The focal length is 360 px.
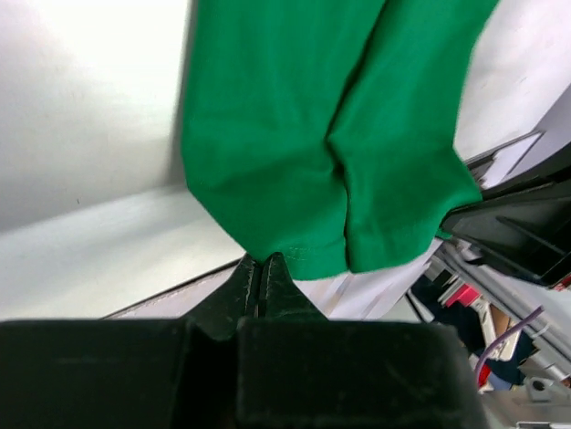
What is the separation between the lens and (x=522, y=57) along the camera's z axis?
1.105 ft

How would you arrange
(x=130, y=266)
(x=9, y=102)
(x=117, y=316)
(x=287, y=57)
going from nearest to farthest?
(x=9, y=102)
(x=287, y=57)
(x=130, y=266)
(x=117, y=316)

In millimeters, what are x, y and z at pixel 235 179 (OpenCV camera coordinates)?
(-23, -16, 168)

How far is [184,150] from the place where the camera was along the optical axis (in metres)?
0.145

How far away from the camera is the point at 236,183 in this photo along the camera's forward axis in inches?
6.63

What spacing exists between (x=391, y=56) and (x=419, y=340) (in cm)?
18.0

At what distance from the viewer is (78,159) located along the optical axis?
0.124 meters

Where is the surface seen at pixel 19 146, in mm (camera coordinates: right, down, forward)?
(-83, -21, 109)

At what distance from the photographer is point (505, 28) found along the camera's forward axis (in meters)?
0.272

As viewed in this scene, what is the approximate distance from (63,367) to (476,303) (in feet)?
5.866

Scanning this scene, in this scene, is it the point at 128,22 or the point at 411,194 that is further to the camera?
the point at 411,194

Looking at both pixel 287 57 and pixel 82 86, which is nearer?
pixel 82 86

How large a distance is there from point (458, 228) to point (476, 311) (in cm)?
160.9

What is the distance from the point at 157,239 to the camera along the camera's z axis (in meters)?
0.180

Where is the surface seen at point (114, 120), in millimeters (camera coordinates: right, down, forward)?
(-60, -33, 123)

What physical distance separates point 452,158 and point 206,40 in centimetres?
18.4

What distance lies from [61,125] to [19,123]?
0.011m

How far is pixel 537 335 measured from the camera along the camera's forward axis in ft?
2.103

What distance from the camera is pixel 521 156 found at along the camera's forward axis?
670 mm

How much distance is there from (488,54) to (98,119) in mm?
291

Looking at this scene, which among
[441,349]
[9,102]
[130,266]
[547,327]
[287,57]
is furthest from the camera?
[547,327]

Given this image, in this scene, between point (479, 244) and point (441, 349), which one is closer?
point (441, 349)

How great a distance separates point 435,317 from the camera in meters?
1.670
